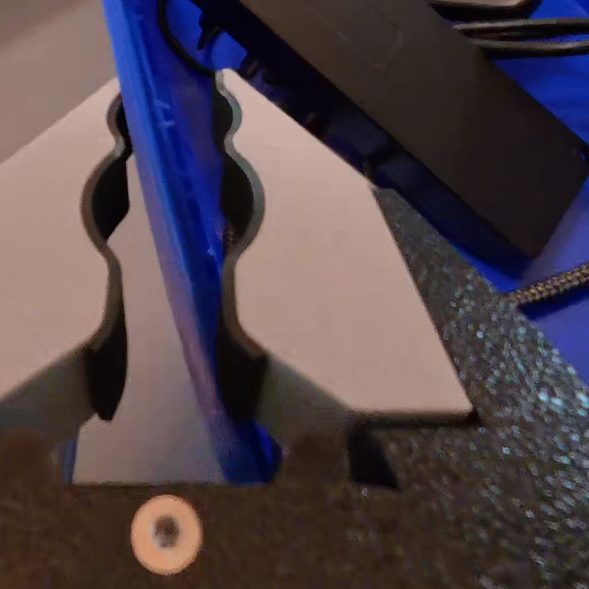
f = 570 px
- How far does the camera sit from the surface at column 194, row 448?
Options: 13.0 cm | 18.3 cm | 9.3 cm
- 18.3 cm
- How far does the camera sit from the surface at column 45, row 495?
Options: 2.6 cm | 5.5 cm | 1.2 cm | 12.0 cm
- 5.5 cm
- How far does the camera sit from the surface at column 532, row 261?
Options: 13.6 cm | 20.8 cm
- 20.8 cm
